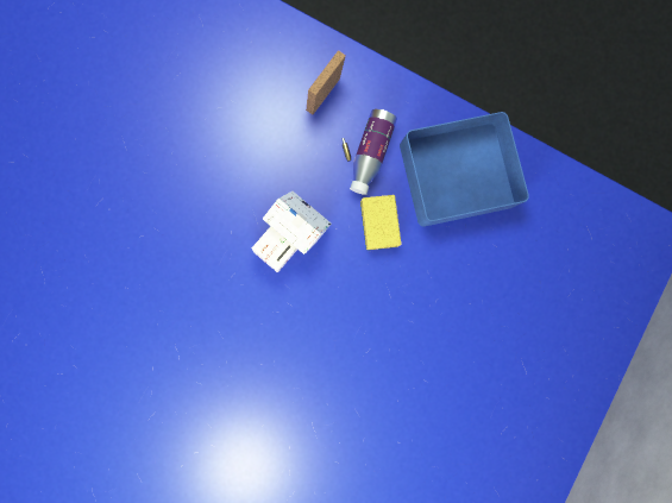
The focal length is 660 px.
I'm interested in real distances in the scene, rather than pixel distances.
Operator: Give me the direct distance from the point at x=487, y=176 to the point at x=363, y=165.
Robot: 0.226 m
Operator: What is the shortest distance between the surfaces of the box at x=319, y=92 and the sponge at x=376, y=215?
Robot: 0.173 m
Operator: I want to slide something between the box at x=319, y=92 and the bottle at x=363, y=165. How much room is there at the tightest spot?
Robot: 0.080 m
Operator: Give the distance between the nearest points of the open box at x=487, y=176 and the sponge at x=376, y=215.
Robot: 0.034 m
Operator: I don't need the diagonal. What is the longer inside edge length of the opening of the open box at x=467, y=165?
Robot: 0.171 m
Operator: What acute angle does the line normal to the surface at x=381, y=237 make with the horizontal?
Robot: 90 deg
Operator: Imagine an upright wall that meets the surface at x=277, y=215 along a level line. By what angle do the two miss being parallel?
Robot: 66 deg
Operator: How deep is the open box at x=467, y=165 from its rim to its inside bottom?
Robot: 0.064 m
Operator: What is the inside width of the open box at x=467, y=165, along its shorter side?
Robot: 0.152 m
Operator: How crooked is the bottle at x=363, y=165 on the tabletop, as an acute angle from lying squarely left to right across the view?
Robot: 71 deg
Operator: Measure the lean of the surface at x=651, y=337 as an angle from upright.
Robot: 0 deg
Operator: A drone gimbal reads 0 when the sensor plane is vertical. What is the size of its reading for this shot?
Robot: 83 deg
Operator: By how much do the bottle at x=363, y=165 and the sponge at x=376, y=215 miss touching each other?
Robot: 0.007 m
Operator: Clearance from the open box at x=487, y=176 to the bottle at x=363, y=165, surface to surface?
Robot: 0.020 m
